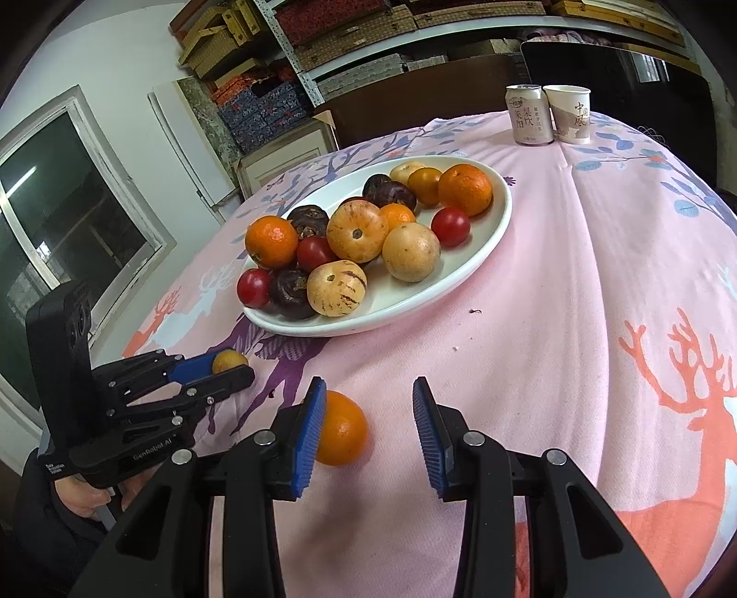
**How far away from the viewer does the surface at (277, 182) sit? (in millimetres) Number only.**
645

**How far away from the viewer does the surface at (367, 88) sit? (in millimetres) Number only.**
923

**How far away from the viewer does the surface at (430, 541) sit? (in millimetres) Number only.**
90

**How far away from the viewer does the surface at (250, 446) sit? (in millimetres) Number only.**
71

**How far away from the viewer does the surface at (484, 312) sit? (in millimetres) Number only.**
163

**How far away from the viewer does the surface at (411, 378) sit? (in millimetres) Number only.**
155

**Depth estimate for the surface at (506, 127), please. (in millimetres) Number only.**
375

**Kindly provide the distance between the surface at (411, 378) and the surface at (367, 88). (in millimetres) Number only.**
1256

